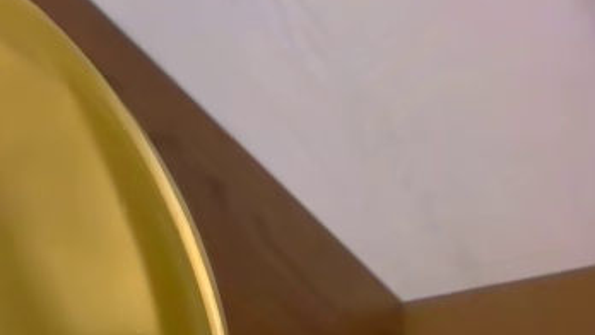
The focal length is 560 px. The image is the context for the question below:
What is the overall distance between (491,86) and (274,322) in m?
0.314

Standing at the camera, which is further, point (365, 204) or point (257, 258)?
point (365, 204)

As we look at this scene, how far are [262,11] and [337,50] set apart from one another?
0.079 m

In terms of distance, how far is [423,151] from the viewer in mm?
620

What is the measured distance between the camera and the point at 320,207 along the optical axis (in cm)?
69.7

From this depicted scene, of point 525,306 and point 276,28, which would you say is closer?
point 276,28

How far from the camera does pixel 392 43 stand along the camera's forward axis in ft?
1.683

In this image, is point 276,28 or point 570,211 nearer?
point 276,28

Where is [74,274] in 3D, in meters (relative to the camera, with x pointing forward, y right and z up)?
(0.115, -0.049, -0.023)

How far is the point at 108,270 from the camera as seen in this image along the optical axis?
4.44 inches

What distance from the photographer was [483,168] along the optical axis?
63.8 cm

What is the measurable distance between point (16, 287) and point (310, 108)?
46.8 cm

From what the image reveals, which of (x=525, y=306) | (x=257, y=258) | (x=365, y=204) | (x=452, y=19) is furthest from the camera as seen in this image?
(x=525, y=306)

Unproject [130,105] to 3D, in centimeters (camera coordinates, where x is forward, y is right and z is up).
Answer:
(49.0, -15.0, 5.6)

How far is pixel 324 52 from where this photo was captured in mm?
519

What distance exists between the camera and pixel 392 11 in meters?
0.489

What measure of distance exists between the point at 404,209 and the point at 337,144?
143mm

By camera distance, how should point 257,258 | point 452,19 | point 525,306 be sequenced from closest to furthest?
point 452,19, point 257,258, point 525,306

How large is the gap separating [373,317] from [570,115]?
0.368 meters

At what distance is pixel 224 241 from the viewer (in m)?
0.545

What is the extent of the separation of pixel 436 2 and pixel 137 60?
0.876ft

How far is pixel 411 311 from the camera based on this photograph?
862 mm

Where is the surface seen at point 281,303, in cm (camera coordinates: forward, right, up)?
(59.6, -1.8, -14.8)
